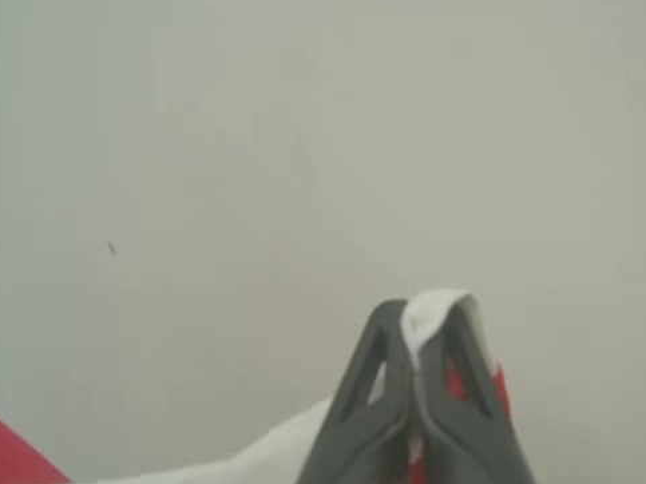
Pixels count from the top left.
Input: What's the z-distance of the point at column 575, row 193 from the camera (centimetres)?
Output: 32.5
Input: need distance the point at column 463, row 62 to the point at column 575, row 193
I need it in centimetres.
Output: 9.0
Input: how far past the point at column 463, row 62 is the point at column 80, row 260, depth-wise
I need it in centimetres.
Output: 22.5
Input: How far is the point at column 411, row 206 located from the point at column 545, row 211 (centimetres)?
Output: 7.5
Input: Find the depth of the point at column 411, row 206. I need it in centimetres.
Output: 36.7
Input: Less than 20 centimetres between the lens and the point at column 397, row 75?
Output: Nope.
